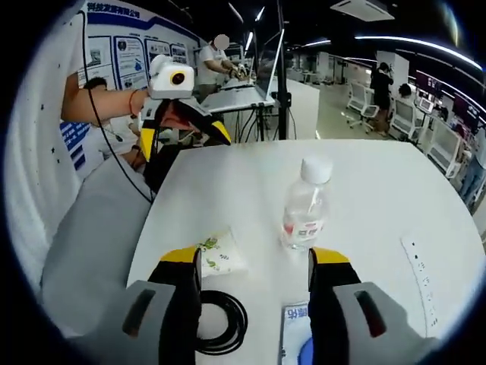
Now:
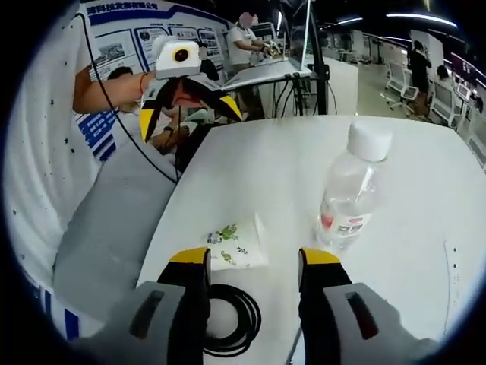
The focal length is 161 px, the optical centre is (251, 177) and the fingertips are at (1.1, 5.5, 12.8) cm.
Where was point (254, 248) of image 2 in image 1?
[234, 254]
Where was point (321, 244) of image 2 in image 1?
[287, 249]
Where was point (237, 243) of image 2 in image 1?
[219, 251]
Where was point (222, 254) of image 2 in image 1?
[207, 261]
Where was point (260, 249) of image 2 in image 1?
[240, 255]
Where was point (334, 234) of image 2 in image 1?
[296, 238]
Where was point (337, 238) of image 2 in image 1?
[299, 241]
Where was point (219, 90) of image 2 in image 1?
[209, 115]
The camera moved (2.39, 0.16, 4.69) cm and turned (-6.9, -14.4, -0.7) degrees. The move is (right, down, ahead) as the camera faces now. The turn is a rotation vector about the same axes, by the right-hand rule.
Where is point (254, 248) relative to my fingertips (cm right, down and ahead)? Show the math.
Same point in image 1: (234, 254)
Lens distortion: too large to triangulate
Depth by eye ≈ 16.6 cm
Right of the camera ≈ 0.3 cm
Down from the camera ≈ 8.0 cm
From the fingertips = (right, down, depth) − fingertips = (0.3, 8.0, 16.6) − (1.1, 5.5, 12.8) = (-0.8, 2.5, 3.8) cm
Between the fingers? no
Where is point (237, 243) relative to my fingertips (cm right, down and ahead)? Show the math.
Same point in image 1: (219, 251)
Lens distortion: too large to triangulate
Depth by eye ≈ 16.9 cm
Right of the camera ≈ -1.6 cm
Down from the camera ≈ 7.5 cm
From the fingertips = (right, down, depth) − fingertips = (-1.6, 7.5, 16.9) − (1.1, 5.5, 12.8) = (-2.7, 2.0, 4.1) cm
Between the fingers? no
